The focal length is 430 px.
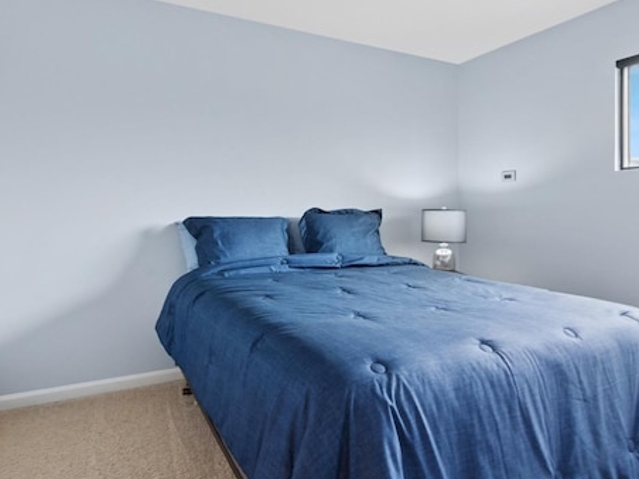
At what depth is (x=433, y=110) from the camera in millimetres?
3846

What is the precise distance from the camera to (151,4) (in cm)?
269

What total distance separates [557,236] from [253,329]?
8.49 feet

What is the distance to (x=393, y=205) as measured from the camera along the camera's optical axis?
363 centimetres

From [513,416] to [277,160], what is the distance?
2370 mm

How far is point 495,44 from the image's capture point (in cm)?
347

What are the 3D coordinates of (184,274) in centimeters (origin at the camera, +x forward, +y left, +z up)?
(265, 83, -22)

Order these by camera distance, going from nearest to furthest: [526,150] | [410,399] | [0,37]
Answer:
[410,399] < [0,37] < [526,150]

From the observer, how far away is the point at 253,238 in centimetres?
263

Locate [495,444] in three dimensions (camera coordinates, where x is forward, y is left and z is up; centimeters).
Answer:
(111, -45, -52)

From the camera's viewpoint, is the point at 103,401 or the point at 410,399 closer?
the point at 410,399

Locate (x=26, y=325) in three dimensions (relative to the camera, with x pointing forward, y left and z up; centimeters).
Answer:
(242, 166, -49)

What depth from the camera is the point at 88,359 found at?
8.45ft

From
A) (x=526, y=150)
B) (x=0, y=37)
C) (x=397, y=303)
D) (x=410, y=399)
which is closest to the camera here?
(x=410, y=399)

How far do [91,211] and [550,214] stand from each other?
3118 mm

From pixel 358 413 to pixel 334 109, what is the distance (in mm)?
2759

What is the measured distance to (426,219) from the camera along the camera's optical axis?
11.5ft

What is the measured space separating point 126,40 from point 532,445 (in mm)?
2896

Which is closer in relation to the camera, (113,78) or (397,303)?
(397,303)

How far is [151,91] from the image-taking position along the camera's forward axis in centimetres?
270

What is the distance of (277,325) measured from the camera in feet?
4.57

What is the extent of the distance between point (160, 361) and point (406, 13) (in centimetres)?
283

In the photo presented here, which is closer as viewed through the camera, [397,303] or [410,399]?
[410,399]
